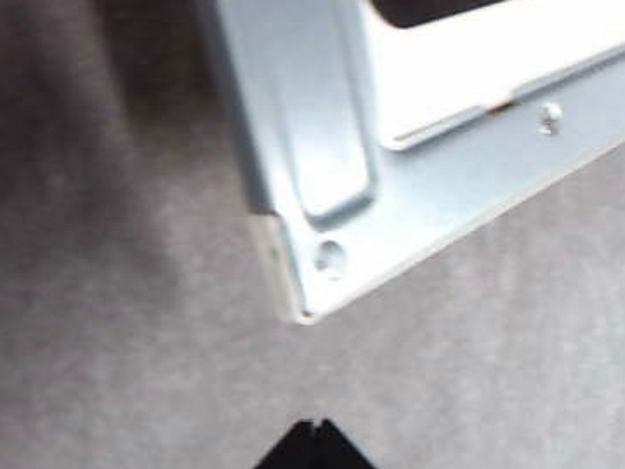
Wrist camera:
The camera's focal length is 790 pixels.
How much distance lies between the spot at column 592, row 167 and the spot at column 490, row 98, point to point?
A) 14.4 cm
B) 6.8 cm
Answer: A)
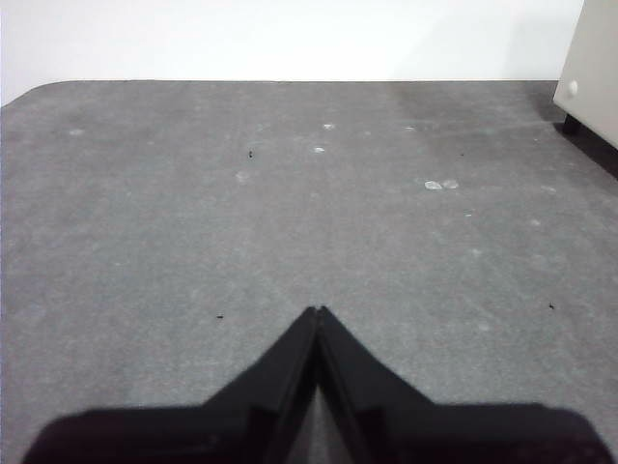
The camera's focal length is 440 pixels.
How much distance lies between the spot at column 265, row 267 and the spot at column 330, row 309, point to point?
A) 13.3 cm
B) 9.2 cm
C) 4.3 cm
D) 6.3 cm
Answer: D)
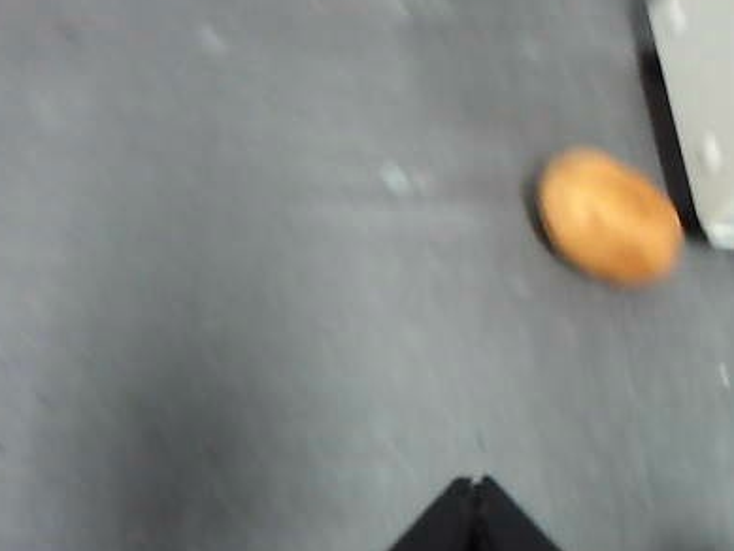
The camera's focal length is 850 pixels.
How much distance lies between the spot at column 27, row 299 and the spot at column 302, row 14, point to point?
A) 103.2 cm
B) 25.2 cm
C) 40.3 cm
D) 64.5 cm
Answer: B)
